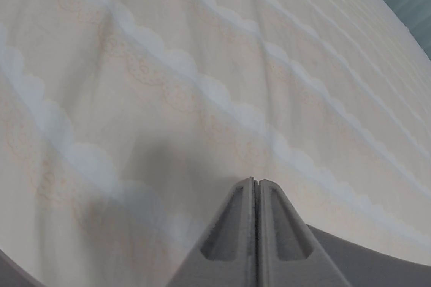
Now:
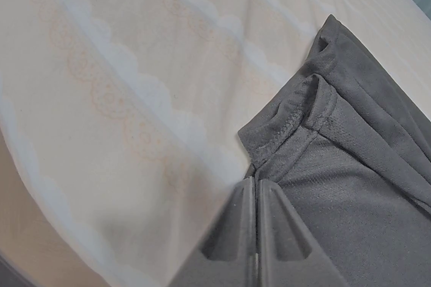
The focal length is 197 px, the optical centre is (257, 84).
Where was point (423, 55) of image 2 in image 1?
[403, 100]
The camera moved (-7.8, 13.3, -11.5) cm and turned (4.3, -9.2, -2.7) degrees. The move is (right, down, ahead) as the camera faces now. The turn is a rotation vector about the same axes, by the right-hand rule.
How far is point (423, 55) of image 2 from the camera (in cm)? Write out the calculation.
In image 1: (403, 100)
Lens distortion: too large to triangulate
Depth by eye: about 37.7 cm
